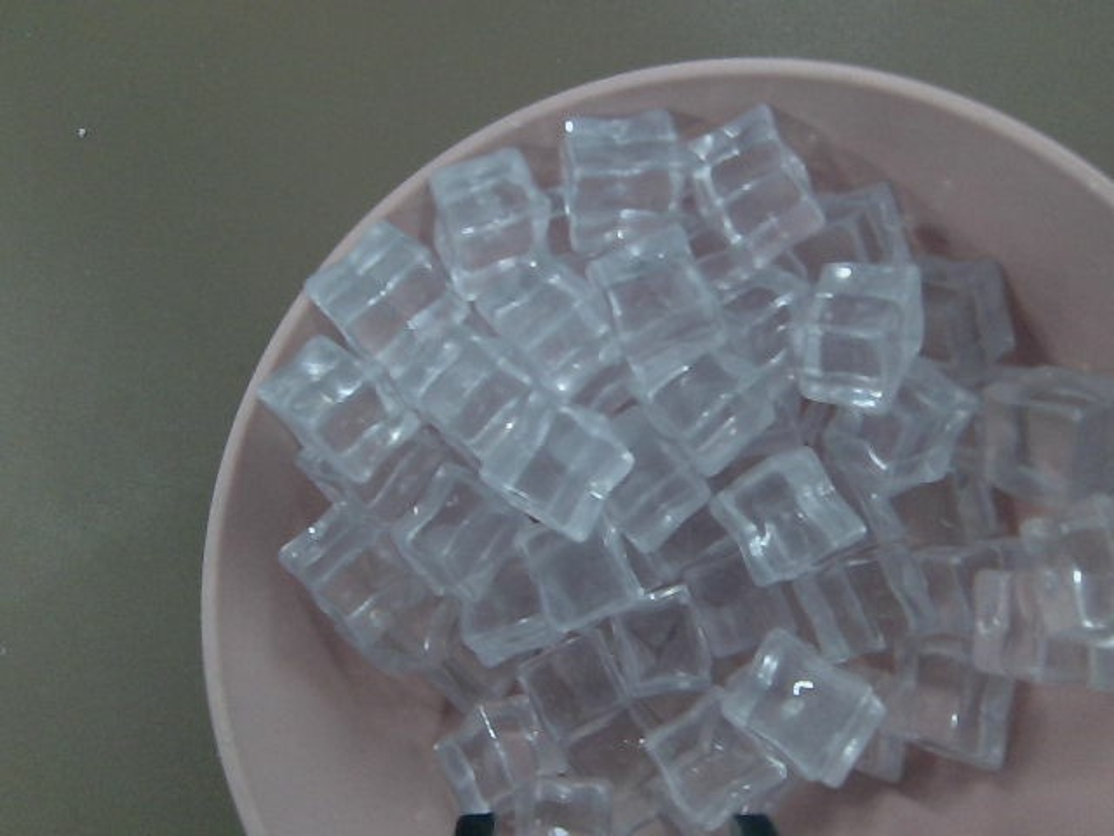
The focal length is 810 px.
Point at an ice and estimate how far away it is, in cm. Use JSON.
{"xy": [784, 512], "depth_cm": 18.1}
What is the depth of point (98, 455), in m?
0.30
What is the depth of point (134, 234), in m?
0.31
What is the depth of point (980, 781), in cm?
19.5
